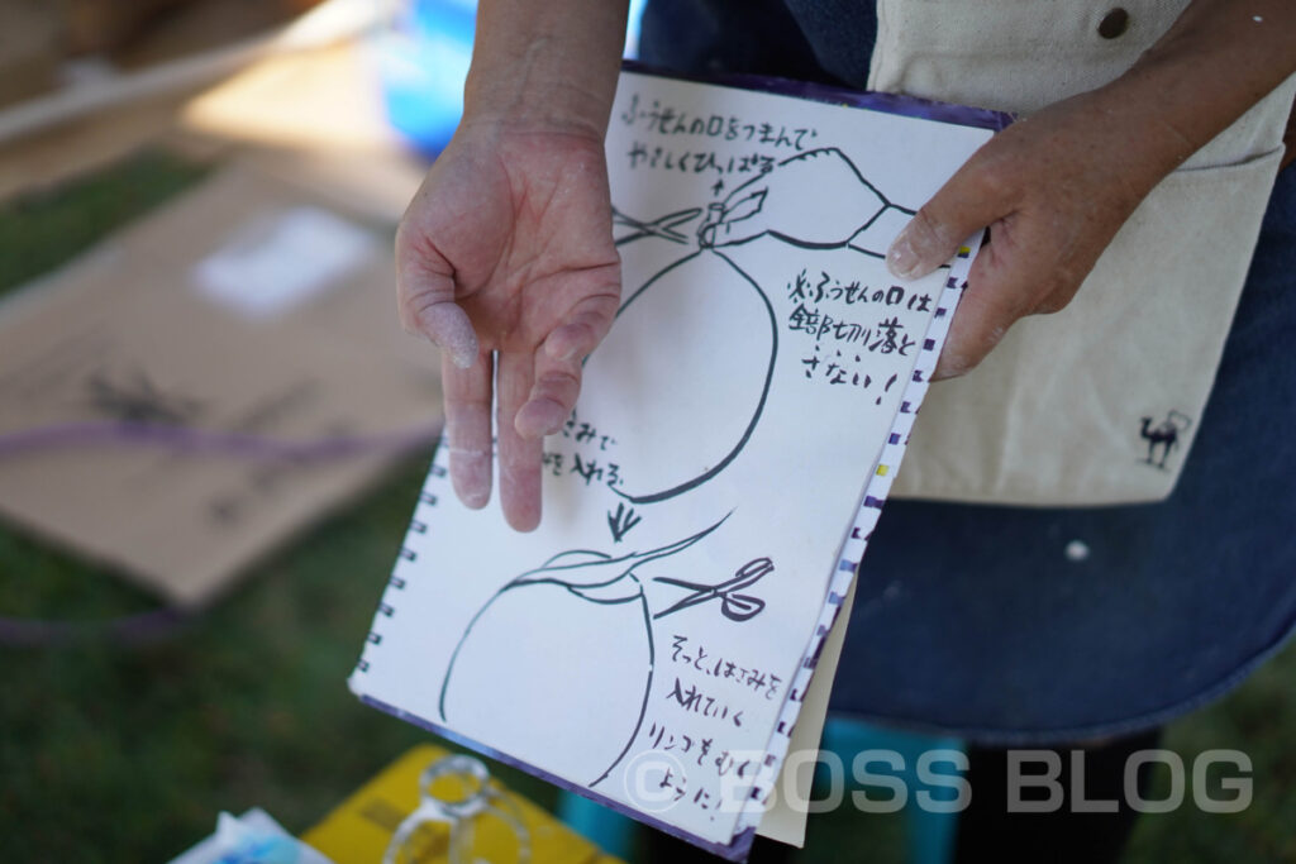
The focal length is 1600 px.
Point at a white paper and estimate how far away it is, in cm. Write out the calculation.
Location: (282, 261)
Edge pixels: (198, 287), (372, 234)
Size in the image = √((372 − 198)² + (287 − 234)²) = 182 px
Actual size ≈ 17.0 cm
Depth = focal length × actual size / size in the image = 1600 × 17.0 / 182 = 149.5 cm
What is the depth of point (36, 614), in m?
1.156
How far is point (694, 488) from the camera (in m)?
0.612
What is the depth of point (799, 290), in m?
0.613
